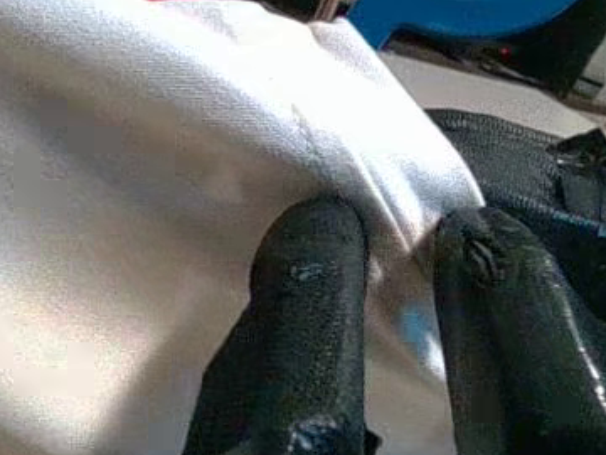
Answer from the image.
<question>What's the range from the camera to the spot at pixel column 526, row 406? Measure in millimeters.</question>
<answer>It's 62 millimeters away.</answer>
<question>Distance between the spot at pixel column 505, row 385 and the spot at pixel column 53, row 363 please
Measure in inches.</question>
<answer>I'd say 2.8 inches.</answer>
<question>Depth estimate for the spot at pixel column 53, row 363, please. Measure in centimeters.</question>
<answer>Close to 10.6 centimeters.</answer>
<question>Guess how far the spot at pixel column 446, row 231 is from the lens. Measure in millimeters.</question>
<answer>Looks like 87 millimeters.</answer>
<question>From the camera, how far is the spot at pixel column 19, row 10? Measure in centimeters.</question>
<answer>Looks like 8.7 centimeters.</answer>
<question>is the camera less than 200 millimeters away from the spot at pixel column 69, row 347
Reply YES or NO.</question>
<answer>YES</answer>
